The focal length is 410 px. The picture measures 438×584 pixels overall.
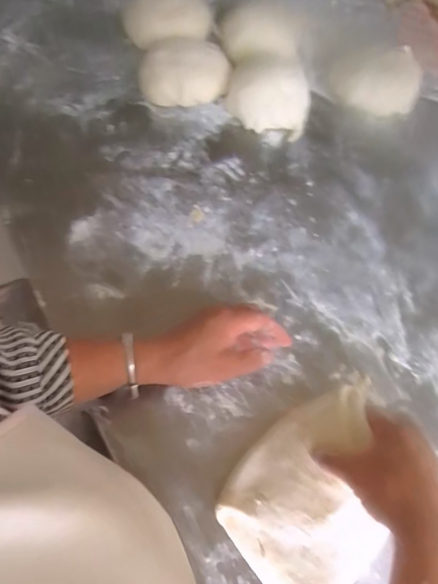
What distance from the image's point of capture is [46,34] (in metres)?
0.686

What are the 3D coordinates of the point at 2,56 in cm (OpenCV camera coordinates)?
(-34.8, -37.9, 66.0)

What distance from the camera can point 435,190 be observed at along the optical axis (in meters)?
0.588

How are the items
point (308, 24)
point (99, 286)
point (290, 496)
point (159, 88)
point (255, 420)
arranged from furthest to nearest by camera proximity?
point (308, 24) → point (159, 88) → point (99, 286) → point (255, 420) → point (290, 496)

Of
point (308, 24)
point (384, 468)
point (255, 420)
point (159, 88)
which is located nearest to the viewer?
point (384, 468)

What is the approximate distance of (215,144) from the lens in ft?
1.960

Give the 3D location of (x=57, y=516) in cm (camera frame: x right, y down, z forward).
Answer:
(-7.9, 11.1, 20.2)

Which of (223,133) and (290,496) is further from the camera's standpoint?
(223,133)

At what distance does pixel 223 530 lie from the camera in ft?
1.334

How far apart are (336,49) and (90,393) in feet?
2.245

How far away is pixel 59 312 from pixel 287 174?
36.1 centimetres

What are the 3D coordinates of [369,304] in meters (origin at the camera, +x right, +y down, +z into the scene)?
(0.190, 0.016, 0.519)

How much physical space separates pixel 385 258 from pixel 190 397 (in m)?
0.315

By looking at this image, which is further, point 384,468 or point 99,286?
point 99,286

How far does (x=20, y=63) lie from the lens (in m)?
0.649

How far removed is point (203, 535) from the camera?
40.6 centimetres

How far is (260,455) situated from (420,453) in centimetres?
15.2

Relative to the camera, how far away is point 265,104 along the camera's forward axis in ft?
1.936

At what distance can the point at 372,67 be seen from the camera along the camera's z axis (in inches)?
24.23

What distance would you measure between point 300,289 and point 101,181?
1.009 ft

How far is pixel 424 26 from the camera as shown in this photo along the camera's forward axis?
0.665 metres

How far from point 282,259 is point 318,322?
3.78 inches

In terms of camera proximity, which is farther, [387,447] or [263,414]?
[263,414]
